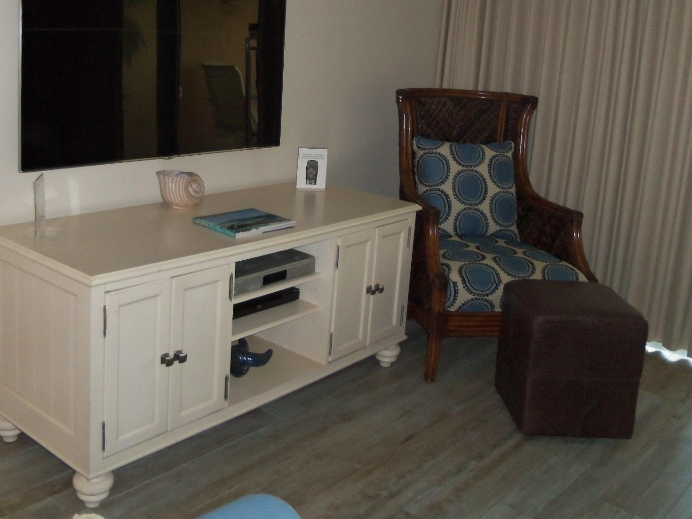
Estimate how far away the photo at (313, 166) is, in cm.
345.3
